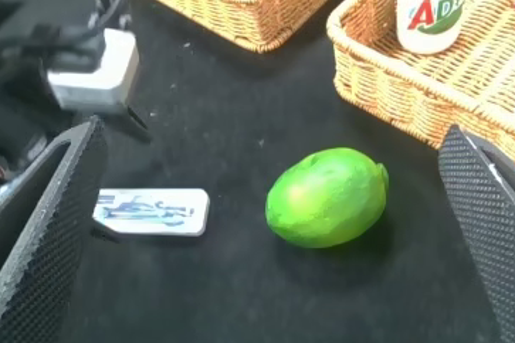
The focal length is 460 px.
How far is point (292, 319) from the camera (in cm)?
31.0
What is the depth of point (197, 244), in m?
0.359
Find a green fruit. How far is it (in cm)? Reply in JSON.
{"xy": [328, 193], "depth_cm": 28.9}
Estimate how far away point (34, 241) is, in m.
0.085
